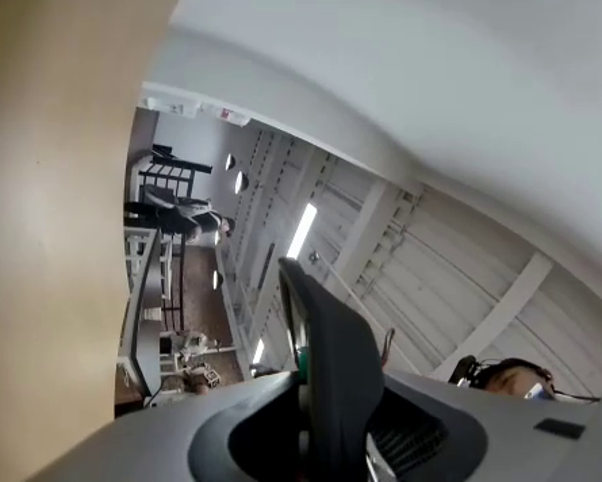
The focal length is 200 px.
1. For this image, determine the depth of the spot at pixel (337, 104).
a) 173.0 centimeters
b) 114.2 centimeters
b) 114.2 centimeters
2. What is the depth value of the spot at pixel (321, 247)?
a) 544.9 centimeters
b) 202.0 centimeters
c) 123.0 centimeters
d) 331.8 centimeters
d) 331.8 centimeters
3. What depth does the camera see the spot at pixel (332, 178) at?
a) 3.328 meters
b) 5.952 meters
a) 3.328 meters
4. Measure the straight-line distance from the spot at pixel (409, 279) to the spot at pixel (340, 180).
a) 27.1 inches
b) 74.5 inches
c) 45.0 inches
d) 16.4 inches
b) 74.5 inches
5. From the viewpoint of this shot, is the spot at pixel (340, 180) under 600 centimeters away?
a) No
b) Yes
b) Yes
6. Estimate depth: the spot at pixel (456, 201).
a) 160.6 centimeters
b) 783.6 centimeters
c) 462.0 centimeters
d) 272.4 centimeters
a) 160.6 centimeters
